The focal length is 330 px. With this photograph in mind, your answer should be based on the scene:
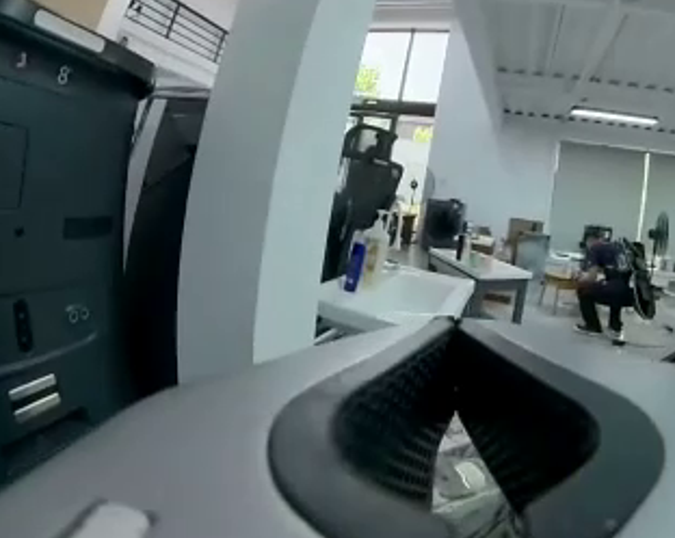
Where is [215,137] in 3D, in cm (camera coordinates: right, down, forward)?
(-25.7, -24.6, 64.0)

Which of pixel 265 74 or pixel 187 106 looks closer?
pixel 265 74

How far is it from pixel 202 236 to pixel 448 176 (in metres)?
4.934

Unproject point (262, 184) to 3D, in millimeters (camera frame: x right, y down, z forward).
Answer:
(-136, -143, 589)

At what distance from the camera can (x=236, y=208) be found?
62.8 cm

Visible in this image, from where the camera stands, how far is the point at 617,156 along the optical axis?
350.3 centimetres

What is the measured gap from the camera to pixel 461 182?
15.989 ft

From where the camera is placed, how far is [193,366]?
0.767 meters

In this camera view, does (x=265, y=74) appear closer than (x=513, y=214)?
Yes

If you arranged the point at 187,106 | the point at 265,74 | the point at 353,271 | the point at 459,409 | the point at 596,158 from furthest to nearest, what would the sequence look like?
the point at 596,158 > the point at 353,271 > the point at 187,106 > the point at 265,74 > the point at 459,409

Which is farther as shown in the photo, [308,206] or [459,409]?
[308,206]

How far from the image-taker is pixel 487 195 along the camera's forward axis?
185.87 inches

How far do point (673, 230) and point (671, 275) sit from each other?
714mm

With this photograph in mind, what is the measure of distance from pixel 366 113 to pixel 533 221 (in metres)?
3.565

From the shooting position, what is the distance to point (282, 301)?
27.07 inches

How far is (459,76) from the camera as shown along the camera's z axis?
4467 millimetres

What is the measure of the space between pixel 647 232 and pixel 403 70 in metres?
5.036

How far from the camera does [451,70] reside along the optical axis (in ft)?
14.778

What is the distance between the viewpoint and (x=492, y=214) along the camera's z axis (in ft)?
15.620

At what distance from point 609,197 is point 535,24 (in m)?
3.299

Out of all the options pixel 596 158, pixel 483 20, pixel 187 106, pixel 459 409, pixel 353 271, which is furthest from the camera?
pixel 596 158

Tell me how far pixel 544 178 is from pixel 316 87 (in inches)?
193.33

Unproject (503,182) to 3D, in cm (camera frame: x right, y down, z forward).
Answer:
(255.2, -127.6, 454.8)
